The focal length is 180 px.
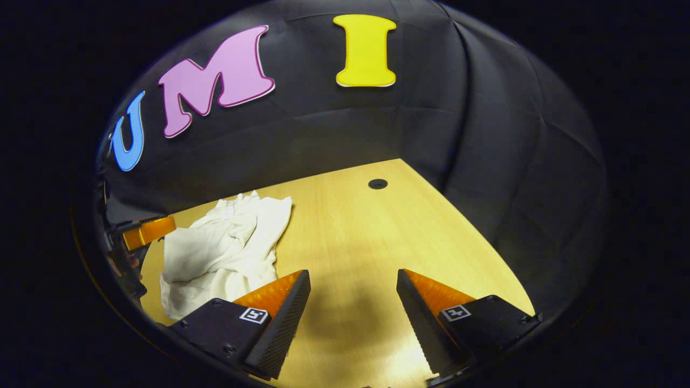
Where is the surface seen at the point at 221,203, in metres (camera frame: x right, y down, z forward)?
(-0.460, 0.020, 0.517)

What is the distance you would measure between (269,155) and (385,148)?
0.40 meters

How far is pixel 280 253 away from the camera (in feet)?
1.08

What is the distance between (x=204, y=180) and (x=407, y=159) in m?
0.79

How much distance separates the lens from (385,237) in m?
0.34

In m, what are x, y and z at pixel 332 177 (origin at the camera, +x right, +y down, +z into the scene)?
(-0.045, -0.082, 0.586)

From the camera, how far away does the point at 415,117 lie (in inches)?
19.96

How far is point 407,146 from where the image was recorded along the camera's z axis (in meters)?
0.60

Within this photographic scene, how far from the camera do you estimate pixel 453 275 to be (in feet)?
0.75

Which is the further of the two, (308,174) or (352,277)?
(308,174)

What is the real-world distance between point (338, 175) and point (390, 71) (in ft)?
1.43

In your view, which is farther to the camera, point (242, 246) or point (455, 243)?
point (242, 246)

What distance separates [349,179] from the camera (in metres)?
0.56

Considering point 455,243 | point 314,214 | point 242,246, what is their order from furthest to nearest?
point 314,214 > point 242,246 > point 455,243

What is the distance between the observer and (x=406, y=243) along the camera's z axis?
31.4 centimetres

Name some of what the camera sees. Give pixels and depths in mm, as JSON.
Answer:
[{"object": "tabletop", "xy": [366, 231], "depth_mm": 358}]

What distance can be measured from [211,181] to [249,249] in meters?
0.37

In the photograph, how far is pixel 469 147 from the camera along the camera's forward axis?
0.48m
